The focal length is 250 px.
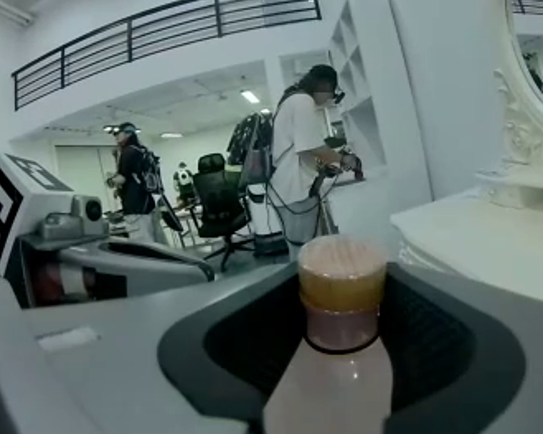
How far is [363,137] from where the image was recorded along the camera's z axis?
67.93 inches

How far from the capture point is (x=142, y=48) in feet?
11.084

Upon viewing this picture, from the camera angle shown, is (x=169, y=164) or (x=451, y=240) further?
(x=169, y=164)

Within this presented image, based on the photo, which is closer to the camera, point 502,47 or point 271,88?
point 502,47

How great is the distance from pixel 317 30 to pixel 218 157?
227.6cm

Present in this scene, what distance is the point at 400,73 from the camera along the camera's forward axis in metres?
1.085

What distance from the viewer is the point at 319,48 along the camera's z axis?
2950 millimetres

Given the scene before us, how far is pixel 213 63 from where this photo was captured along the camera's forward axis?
3256 millimetres

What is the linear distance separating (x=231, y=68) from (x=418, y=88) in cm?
300.8

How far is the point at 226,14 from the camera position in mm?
3090

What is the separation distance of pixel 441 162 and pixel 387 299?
1.285 m

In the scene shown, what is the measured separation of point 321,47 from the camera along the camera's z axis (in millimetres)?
2939

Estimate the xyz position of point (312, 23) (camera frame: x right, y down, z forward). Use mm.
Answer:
(440, -2738, 2876)

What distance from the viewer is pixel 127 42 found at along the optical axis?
3.370m

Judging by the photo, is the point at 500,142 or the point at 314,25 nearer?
the point at 500,142

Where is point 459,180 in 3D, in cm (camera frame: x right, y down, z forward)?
(85.0, -12.5, 92.8)

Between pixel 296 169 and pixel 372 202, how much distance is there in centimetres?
46.0

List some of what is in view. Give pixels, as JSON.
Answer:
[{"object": "small pinkish bottle", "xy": [324, 396]}]
